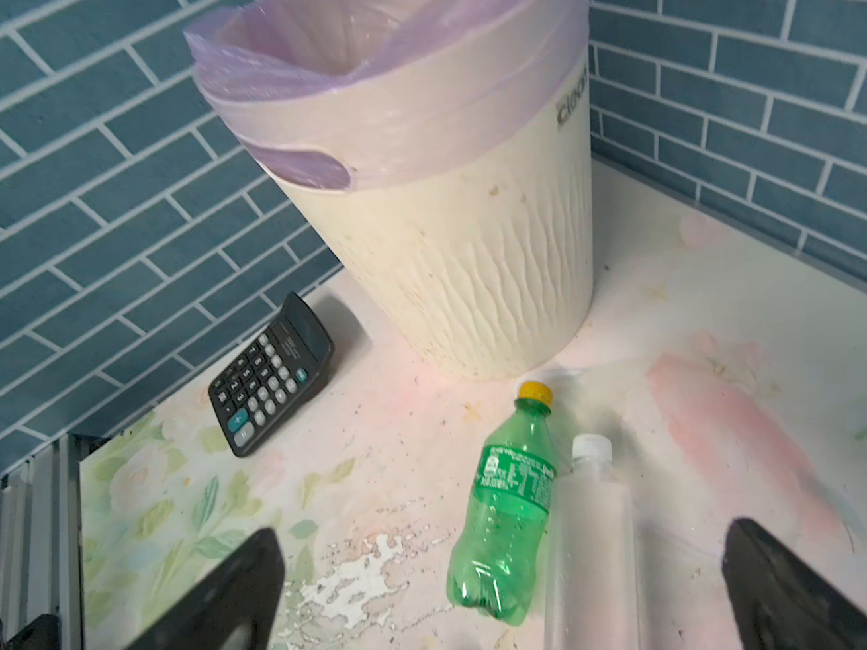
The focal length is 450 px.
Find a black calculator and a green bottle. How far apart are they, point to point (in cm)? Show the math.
Black calculator: pixel (277, 372), depth ~ 49.3 cm
Green bottle: pixel (494, 555), depth ~ 30.4 cm
Offset across the image ~ 25.4 cm
Depth offset = 49.3 - 30.4 = 18.9 cm
Distance = sqrt(offset across the image**2 + depth offset**2) = sqrt(25.4**2 + 18.9**2) = 31.7 cm
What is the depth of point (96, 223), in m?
0.47
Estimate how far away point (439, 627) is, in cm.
33.6
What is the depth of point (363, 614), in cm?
35.3
